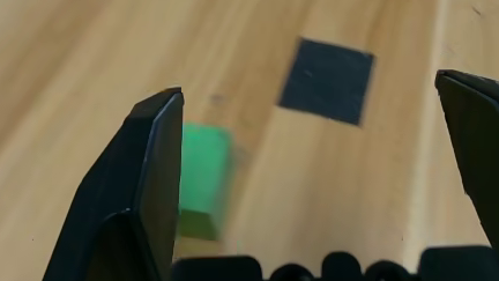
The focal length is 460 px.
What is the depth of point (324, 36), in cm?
29.8
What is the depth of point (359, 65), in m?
0.282
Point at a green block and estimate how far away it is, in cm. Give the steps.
Pixel: (205, 154)
Opposite edges: (201, 238), (207, 126)
Apparent size = √((207 − 201)² + (238 − 126)²) = 112 px
Physical size ≈ 5.2 cm
Distance = focal length × physical size / apparent size = 460 × 5.2 / 112 = 21.4 cm
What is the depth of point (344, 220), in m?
0.221
